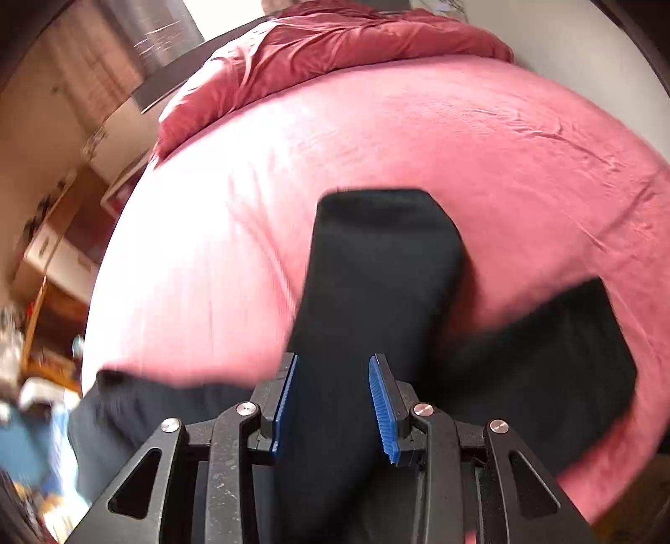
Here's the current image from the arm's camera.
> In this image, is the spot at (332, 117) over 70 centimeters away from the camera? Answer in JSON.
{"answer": false}
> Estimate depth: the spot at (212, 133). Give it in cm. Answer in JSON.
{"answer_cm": 65.8}
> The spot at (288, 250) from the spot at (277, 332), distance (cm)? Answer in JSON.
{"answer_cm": 10.1}
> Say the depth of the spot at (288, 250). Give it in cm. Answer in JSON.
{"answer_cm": 29.7}
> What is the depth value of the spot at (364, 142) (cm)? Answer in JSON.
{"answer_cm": 37.7}
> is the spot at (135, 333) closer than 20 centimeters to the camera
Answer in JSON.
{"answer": false}
